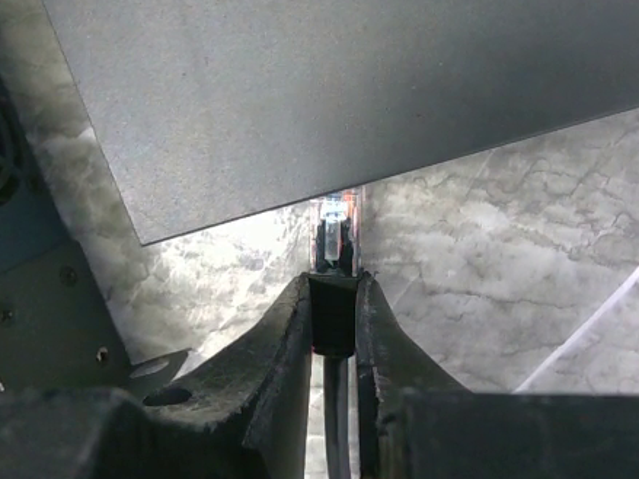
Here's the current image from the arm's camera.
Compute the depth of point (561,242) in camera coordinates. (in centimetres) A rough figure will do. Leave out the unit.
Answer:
14
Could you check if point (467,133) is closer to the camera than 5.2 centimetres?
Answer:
No.
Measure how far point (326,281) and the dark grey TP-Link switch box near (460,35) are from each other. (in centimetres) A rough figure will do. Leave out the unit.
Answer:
6
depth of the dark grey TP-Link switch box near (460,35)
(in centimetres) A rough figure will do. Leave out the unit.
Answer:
11
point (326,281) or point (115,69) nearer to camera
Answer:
point (115,69)
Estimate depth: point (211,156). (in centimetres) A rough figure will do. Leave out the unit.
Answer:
12
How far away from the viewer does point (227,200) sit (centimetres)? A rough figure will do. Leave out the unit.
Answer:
13
